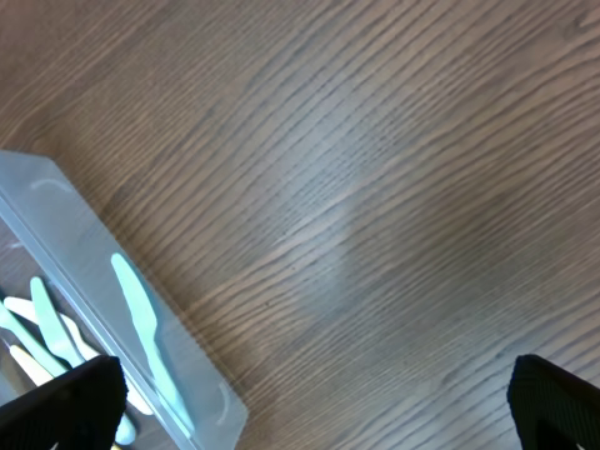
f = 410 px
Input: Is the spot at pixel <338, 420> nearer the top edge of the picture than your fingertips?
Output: No.
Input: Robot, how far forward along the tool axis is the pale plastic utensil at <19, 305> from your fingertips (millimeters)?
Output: 235 millimeters more.
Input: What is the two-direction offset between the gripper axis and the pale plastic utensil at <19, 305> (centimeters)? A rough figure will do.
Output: Move 27 centimeters to the left and 15 centimeters down.
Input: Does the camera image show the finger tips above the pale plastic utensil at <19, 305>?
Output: No.
